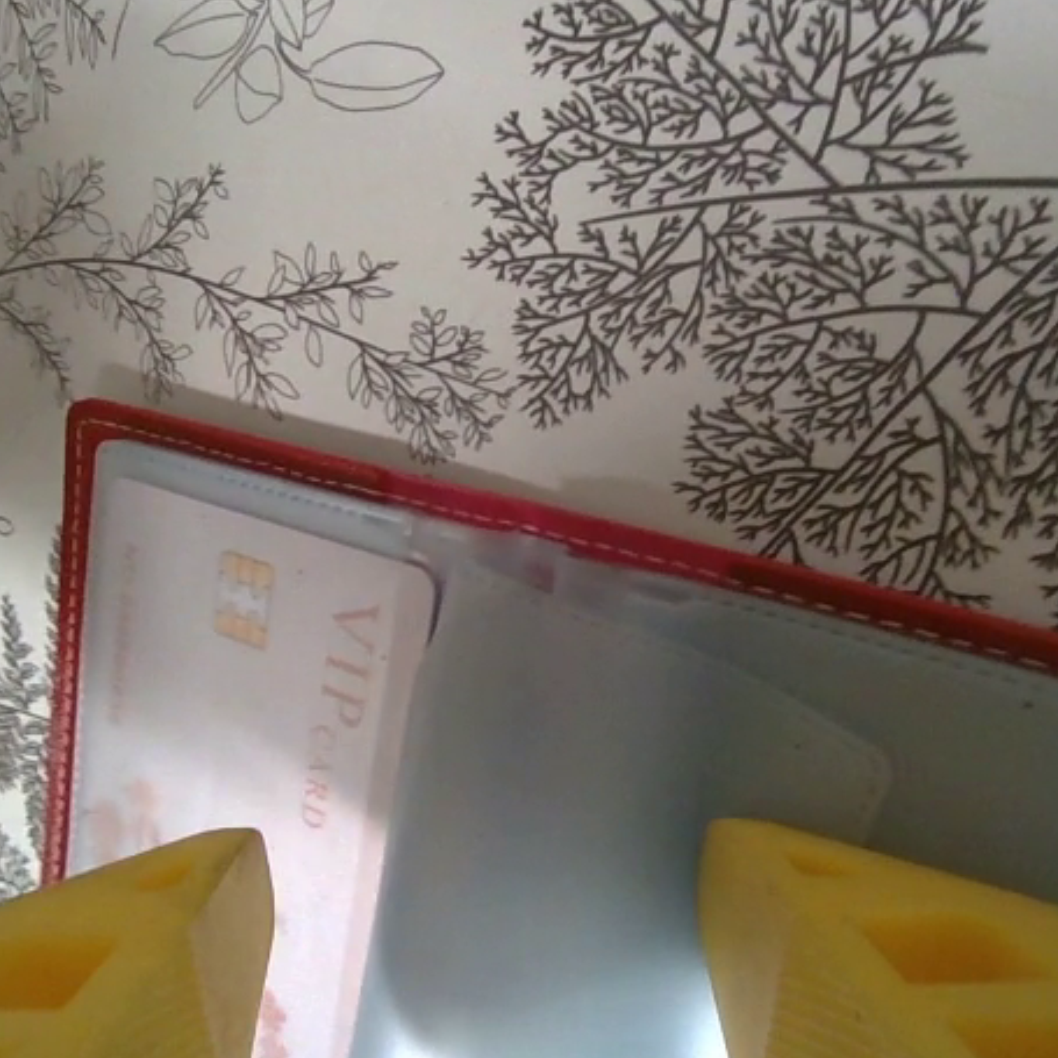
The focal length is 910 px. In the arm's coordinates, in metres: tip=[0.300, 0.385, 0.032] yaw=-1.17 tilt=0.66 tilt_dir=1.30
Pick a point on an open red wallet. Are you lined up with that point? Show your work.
Open red wallet: at (1028, 742)
Going straight down, the gripper lands at: (524, 838)
Gap right in the image ≈ 0.048 m
Gap up in the image ≈ 0.016 m
Image right, in the arm's axes = (cos(yaw), sin(yaw)) = (cos(-1.17), sin(-1.17)) = (0.390, -0.921)
Image up, in the arm's axes = (-sin(yaw), cos(yaw)) = (0.921, 0.390)
Move = gap right × image right + gap up × image up = 0.048 × (0.390, -0.921) + 0.016 × (0.921, 0.390) = (0.033, -0.038) m
Target = tip + move = (0.300, 0.385) + (0.033, -0.038) = (0.333, 0.347) m
Length of the move = √(0.033² + (-0.038)²) = 0.050 m
Lined up (within 0.02 m)? 0.050 ≥ 0.02, so no
